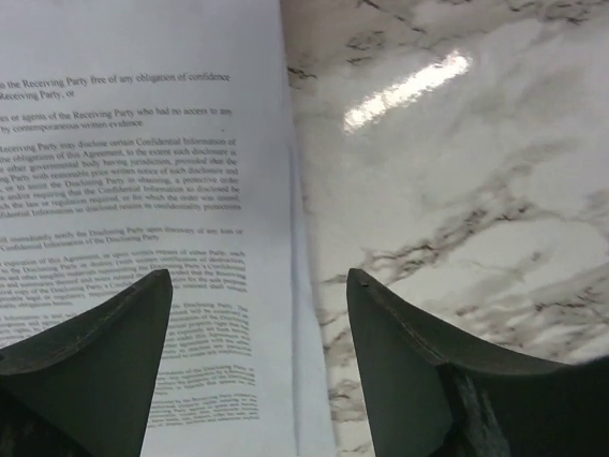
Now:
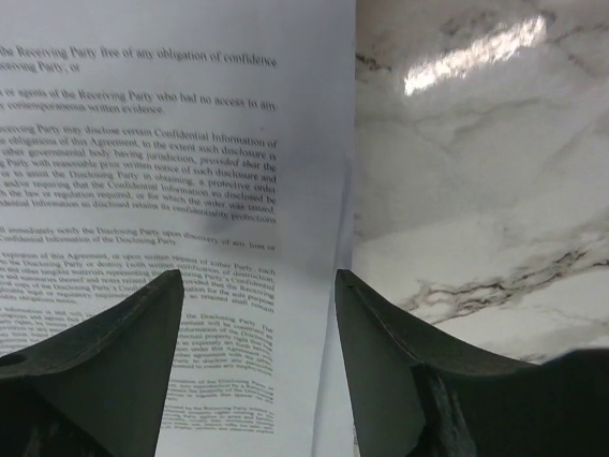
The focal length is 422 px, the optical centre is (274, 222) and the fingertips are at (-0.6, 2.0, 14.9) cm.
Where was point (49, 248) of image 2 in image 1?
[47, 253]
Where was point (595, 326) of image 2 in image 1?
[508, 274]
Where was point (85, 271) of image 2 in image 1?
[79, 273]
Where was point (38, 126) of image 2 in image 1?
[38, 144]
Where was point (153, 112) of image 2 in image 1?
[135, 125]
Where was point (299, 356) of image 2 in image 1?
[273, 332]
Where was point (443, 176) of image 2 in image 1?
[367, 157]
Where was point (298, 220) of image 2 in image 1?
[259, 205]
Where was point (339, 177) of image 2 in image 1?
[286, 164]
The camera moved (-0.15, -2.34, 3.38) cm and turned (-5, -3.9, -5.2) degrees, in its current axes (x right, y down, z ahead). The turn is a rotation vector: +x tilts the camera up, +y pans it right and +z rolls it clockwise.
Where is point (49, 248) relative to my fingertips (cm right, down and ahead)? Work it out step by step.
Same point in image 1: (47, 253)
Lens distortion: small
Corrected for the turn = (47, 253) rotated by (5, 3.9, 5.2) degrees = (83, 197)
Parallax in y = 197 − 248 = -51 px
Pixels from centre = 197 − 222 = -25 px
Depth = (focal length × move down − pixels from centre × move ahead) / parallax = (422 × (-2.34) − (-25) × 3.38) / (-51) = (-987.48 − (-84.5)) / (-51) = -902.98 / (-51) = 17.7 cm
Right of the camera = (x − centre x) × depth / focal length = (49 − 274) × 17.7 / 422 = -9.4 cm
Down from the camera = (y − centre y) × depth / focal length = (248 − 222) × 17.7 / 422 = 1.1 cm
Offset = (right, down, depth) − fingertips = (-9.4, 1.1, 17.7) − (-0.6, 2.0, 14.9) = (-8.8, -0.9, 2.8) cm
If I closed now, would that point be between the fingertips? no
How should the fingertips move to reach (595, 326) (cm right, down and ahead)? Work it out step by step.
Same point in image 1: (508, 274)
Lens distortion: small
Corrected for the turn = (508, 274) rotated by (5, 3.9, 5.2) degrees = (540, 261)
Parallax in y = 261 − 326 = -65 px
Pixels from centre = 261 − 222 = 39 px
Depth = (focal length × move down − pixels from centre × move ahead) / parallax = (422 × (-2.34) − 39 × 3.38) / (-65) = (-987.48 − 131.82) / (-65) = -1119.3 / (-65) = 17.2 cm
Right of the camera ≈ 13.3 cm
Down from the camera ≈ 4.3 cm
Offset = (right, down, depth) − fingertips = (13.3, 4.3, 17.2) − (-0.6, 2.0, 14.9) = (13.9, 2.3, 2.3) cm
If I closed now, would that point be between the fingertips? no
